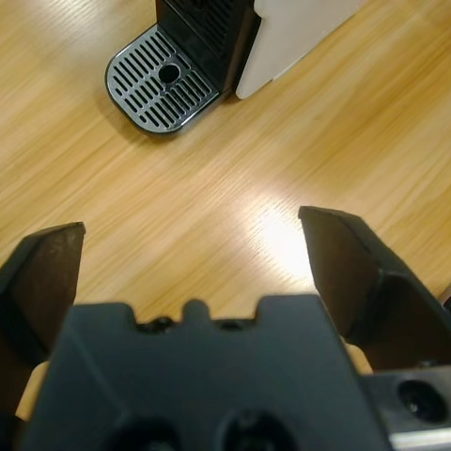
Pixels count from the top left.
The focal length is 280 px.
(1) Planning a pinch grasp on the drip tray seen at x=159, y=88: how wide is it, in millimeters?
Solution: 74
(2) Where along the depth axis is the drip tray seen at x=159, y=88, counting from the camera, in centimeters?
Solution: 24.2
